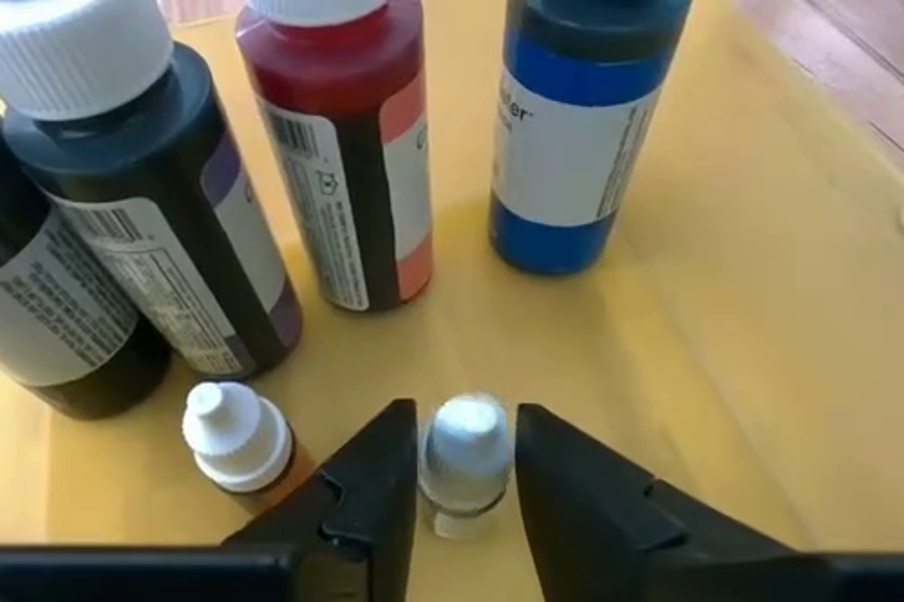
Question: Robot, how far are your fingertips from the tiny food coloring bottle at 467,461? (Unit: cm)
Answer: 1.3 centimetres

